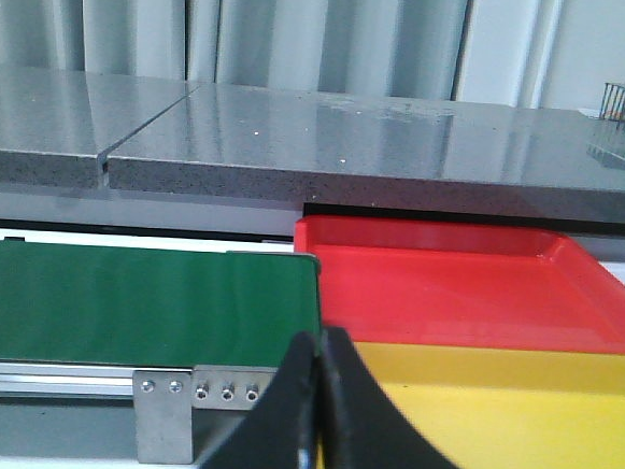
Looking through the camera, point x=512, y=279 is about 0.585 m away.
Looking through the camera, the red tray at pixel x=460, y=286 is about 0.558 m away.
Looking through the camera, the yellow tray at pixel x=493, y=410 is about 0.387 m away.
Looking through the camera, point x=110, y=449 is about 0.336 m away.
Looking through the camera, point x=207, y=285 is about 0.392 m away.
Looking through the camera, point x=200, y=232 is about 0.635 m away.
